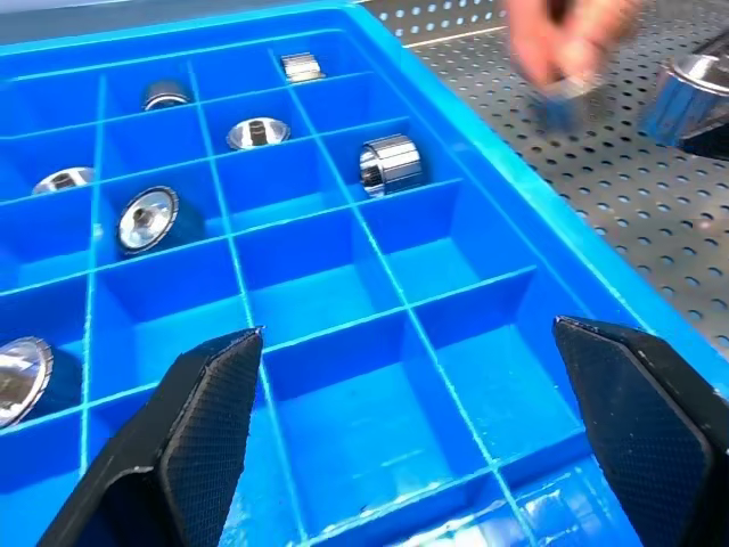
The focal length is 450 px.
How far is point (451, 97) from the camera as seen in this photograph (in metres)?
0.21

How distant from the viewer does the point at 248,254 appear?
7.36 inches

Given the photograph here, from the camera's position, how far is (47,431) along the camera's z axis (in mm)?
134

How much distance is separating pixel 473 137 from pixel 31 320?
190mm

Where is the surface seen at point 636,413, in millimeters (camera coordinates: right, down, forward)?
(45, 23, 74)

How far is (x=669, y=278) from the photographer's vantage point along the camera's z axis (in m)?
0.22

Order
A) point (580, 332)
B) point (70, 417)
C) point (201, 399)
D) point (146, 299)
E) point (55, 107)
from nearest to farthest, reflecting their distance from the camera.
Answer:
point (201, 399)
point (580, 332)
point (70, 417)
point (146, 299)
point (55, 107)

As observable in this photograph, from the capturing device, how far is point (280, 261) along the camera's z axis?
0.20m

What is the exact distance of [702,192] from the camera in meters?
0.27

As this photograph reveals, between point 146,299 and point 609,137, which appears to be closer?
point 146,299

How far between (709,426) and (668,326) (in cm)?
7.3

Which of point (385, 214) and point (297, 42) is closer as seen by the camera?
point (385, 214)

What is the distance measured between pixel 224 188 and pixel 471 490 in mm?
174

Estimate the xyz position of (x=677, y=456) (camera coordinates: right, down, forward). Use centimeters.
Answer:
(4.6, 2.6, 6.5)

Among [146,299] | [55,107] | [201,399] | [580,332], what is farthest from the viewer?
[55,107]

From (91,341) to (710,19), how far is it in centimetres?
59.5

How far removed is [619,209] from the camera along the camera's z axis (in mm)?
255

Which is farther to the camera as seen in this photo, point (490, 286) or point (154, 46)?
point (154, 46)

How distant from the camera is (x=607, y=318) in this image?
135mm

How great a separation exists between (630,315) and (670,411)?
0.07 metres

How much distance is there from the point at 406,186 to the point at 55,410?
16.8cm

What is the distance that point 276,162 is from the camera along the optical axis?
0.22m

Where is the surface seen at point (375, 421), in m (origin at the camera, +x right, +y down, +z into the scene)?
(0.004, 0.053, 0.163)
